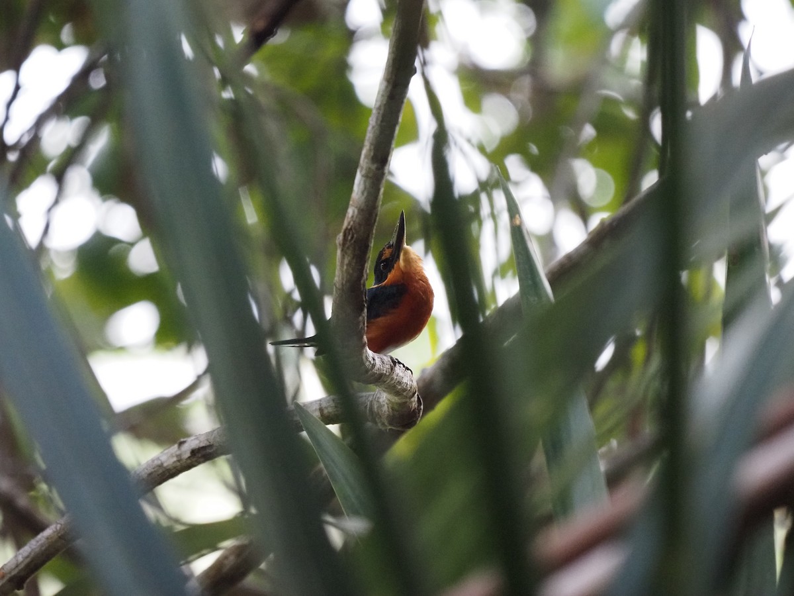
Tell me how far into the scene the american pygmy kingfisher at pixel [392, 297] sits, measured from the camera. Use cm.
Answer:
I'd say 67.2cm.
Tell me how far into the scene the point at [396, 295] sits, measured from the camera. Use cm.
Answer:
I'd say 67.1cm.
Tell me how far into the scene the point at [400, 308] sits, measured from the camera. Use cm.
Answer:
I'd say 66.7cm.
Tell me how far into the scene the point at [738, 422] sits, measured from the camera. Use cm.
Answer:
I'd say 26.7cm.
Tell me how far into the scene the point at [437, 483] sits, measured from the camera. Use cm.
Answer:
I'd say 27.3cm.
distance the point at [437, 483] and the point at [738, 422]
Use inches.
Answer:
~2.8in
